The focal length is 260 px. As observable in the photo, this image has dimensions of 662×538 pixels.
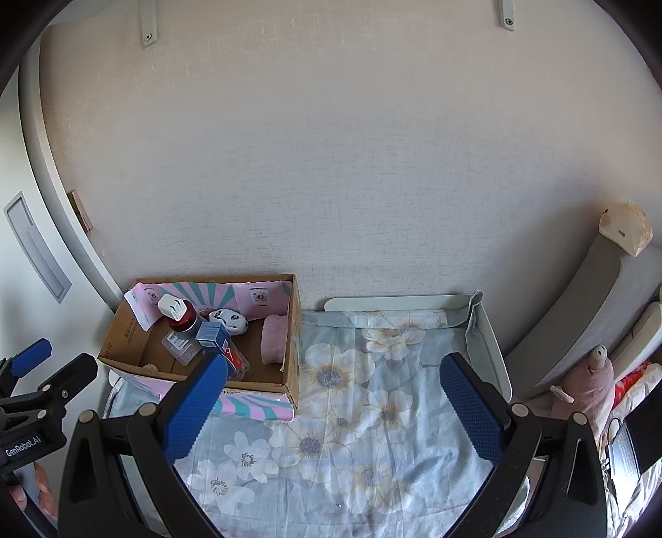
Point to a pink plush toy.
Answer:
[588, 385]

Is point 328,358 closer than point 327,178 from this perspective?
No

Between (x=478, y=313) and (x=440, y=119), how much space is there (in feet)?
0.987

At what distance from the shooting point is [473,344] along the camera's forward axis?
0.365 metres

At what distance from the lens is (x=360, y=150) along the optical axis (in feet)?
0.790

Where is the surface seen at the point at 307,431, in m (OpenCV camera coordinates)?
(-0.032, 0.207, 0.303)

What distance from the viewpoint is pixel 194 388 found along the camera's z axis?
7.4 centimetres

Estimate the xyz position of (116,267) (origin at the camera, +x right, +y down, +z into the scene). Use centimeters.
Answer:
(-40.3, -2.1, 35.3)

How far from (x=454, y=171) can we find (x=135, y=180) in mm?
406

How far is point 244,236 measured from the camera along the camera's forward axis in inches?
12.91

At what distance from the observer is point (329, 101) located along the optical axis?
0.674ft

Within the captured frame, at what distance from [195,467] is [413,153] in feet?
1.618

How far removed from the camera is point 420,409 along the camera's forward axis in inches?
12.40

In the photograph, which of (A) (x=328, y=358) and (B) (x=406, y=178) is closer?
(B) (x=406, y=178)

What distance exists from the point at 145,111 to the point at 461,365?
37.1cm

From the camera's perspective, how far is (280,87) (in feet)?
0.639

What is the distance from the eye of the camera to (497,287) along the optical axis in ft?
1.191
